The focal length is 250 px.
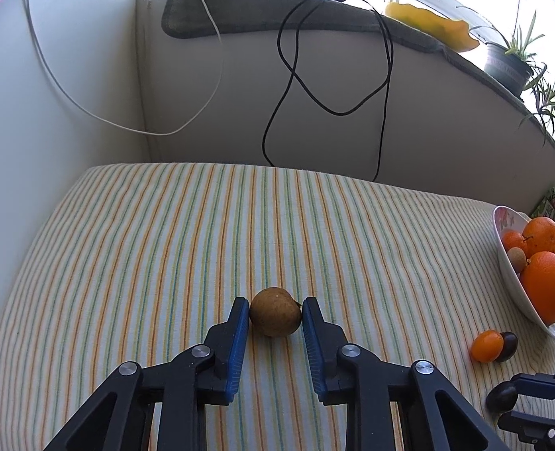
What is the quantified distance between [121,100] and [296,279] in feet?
1.08

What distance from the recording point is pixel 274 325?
0.11 metres

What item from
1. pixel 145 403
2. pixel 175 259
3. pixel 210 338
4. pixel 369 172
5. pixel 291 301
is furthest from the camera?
pixel 369 172

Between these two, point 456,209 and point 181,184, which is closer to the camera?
point 181,184

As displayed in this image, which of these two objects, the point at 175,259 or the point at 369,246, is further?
the point at 369,246

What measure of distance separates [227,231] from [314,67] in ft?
0.94

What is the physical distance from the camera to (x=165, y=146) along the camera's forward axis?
0.38 m

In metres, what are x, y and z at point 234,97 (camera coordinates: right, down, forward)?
(-0.064, -0.194, 0.331)

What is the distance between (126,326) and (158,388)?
2.61 inches

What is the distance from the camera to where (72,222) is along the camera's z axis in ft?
0.49

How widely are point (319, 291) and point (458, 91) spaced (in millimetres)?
449

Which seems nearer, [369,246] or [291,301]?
[291,301]

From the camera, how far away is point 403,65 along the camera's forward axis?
28.9cm

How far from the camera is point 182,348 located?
107mm

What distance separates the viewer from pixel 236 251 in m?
0.15

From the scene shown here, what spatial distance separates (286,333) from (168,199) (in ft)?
0.44

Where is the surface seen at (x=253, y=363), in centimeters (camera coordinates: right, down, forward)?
(-1.2, 6.8, 10.7)

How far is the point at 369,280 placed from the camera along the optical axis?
0.490 ft

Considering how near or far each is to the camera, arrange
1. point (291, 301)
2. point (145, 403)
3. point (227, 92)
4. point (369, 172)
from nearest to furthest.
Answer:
1. point (145, 403)
2. point (291, 301)
3. point (227, 92)
4. point (369, 172)

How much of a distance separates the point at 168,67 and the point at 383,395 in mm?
414

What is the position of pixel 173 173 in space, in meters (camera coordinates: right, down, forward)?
(-0.092, -0.047, 0.200)

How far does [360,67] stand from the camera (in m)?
0.30

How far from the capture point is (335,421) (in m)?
0.09
